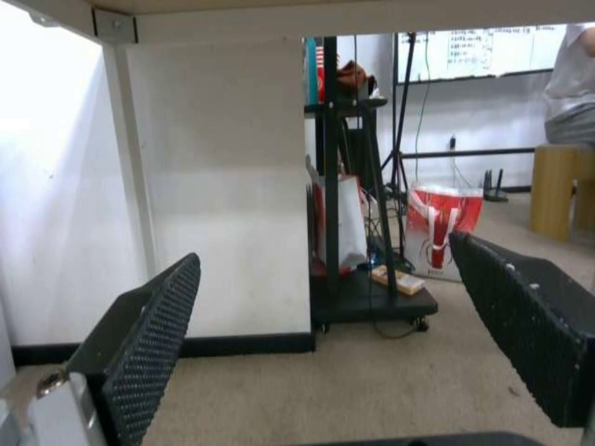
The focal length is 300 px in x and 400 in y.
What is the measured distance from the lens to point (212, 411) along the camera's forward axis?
2.410 ft

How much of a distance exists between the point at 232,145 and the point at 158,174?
0.704ft

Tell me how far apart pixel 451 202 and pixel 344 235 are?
0.518 m

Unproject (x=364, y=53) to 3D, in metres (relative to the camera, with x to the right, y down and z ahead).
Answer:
(0.554, -1.133, 2.606)

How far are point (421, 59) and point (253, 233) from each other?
2197 millimetres

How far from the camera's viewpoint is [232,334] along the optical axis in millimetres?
917

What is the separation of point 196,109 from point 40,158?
17.89 inches

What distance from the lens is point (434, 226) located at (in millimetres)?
1277

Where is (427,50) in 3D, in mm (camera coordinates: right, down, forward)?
(1026, -1075, 2422)

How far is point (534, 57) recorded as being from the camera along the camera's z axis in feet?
8.016

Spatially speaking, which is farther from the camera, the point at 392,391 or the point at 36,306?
the point at 36,306

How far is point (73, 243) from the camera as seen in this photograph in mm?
864

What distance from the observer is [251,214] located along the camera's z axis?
84.7 centimetres

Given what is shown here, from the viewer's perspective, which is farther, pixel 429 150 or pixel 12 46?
pixel 429 150

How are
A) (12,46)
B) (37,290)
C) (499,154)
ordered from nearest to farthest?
(12,46)
(37,290)
(499,154)

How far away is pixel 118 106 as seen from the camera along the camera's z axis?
684 mm

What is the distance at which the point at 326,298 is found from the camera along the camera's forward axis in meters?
1.034

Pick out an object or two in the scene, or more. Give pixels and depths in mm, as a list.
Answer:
- black cart (365, 273): 1200 mm
- red-and-white bag (441, 229): 1264 mm
